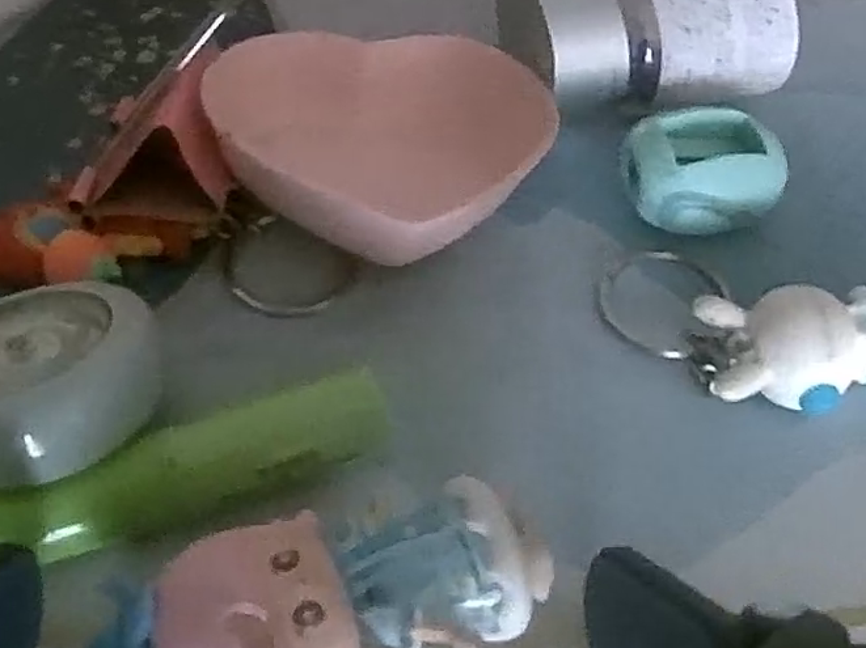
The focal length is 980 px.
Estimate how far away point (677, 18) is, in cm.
19.6
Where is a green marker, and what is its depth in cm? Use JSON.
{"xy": [182, 474], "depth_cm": 16.2}
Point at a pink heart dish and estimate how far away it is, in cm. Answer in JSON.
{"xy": [387, 148], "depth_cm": 18.8}
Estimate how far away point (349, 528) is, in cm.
16.8
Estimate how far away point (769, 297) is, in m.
0.172
